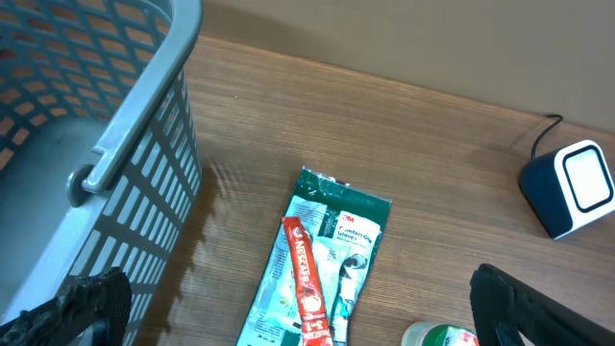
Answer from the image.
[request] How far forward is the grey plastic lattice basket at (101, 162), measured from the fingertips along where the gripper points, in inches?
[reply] 2.9 in
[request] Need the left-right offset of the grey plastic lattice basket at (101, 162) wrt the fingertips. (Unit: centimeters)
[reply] 10.5 cm to the left
